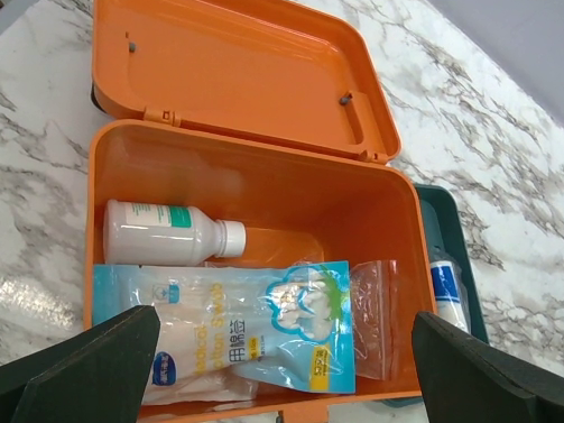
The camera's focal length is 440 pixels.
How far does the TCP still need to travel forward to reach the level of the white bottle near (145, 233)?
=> Along where the gripper points, the separation between its tips and the white bottle near (145, 233) is 5.0 in.
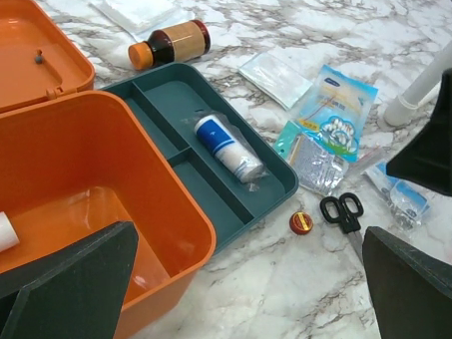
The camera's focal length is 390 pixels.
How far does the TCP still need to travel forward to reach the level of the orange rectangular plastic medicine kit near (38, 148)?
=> Along where the gripper points, the separation between its tips and the orange rectangular plastic medicine kit near (38, 148) is 5.1 in.
